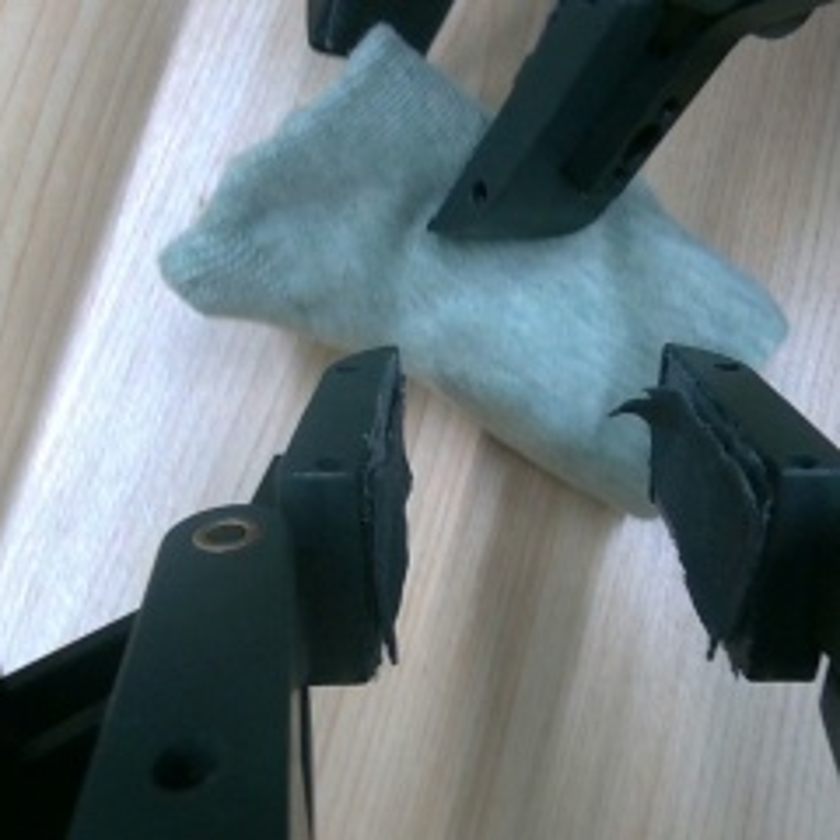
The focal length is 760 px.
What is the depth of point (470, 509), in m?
0.131
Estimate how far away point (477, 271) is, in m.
0.117
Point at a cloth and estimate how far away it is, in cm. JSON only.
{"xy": [530, 323], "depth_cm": 11.7}
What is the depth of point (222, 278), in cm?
10.8
